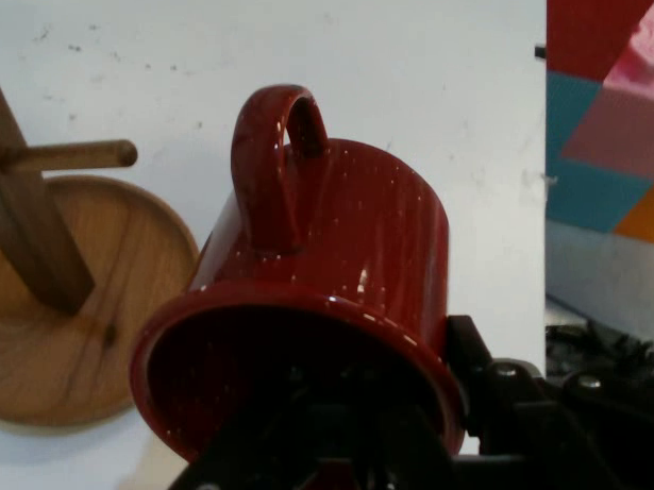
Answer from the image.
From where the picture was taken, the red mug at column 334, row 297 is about 0.13 m away.
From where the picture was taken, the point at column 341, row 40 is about 0.49 m away.
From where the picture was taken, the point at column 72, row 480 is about 0.32 m away.
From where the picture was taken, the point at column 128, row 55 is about 0.46 m away.
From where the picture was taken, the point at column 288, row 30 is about 0.49 m away.
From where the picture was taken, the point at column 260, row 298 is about 0.13 m away.
